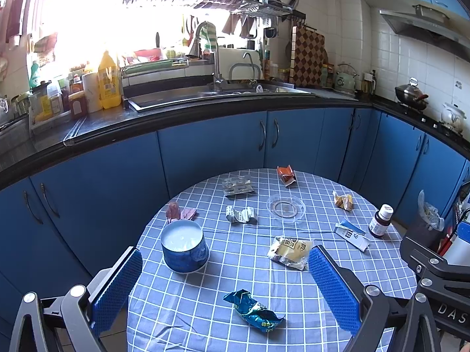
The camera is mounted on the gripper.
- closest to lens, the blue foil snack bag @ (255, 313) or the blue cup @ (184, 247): the blue foil snack bag
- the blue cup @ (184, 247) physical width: 2.7 in
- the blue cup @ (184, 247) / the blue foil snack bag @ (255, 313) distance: 5.6 in
